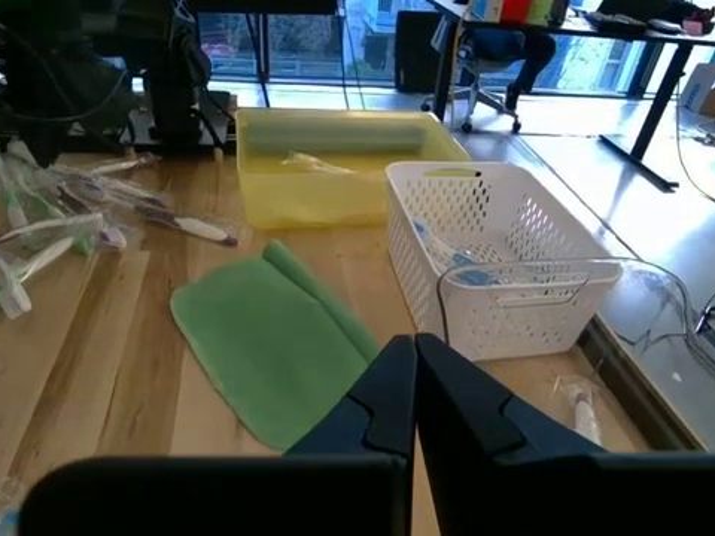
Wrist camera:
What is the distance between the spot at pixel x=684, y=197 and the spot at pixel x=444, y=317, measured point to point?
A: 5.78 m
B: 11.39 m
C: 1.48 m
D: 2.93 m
D
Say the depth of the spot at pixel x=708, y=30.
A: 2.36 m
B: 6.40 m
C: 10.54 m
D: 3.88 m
A
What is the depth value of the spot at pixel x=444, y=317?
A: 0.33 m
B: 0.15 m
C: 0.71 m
A
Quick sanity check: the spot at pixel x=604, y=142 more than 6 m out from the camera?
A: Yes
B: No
B
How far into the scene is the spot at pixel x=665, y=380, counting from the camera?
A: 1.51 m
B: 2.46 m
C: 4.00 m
A
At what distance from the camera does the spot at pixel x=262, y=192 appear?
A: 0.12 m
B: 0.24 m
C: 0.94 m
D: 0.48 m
D
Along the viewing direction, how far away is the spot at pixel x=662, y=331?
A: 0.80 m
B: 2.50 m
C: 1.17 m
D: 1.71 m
D
